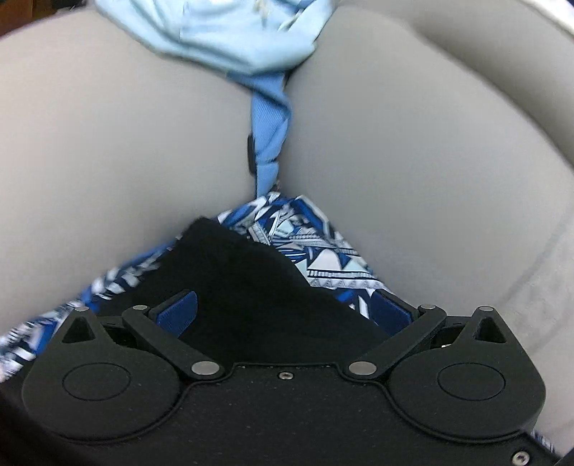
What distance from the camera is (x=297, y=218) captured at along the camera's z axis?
0.775 ft

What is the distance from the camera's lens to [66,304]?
0.435 feet

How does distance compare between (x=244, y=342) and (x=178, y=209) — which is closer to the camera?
(x=244, y=342)

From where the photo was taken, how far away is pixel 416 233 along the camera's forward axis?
21.5 centimetres

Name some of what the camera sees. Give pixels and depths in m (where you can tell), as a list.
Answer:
- pants (248,287)
- twisted light blue garment (269,118): 0.232 m
- blue-and-white patterned cloth (323,255): 0.223 m

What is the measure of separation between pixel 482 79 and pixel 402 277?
201 mm

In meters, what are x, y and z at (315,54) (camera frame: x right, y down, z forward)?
(0.030, -0.176, 0.235)

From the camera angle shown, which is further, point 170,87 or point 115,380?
point 170,87

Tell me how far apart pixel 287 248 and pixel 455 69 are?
0.218 meters

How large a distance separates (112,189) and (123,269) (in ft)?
0.179

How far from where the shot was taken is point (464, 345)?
0.061 meters

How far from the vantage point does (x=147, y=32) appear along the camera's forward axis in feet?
0.503

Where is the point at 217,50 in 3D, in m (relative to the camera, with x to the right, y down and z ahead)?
(-0.057, -0.146, 0.184)

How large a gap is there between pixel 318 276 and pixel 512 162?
0.192 meters

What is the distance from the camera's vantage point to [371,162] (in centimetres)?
22.4

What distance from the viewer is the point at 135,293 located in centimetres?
14.3

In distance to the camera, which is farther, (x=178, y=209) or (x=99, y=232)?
(x=178, y=209)

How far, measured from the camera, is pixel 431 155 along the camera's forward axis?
193mm
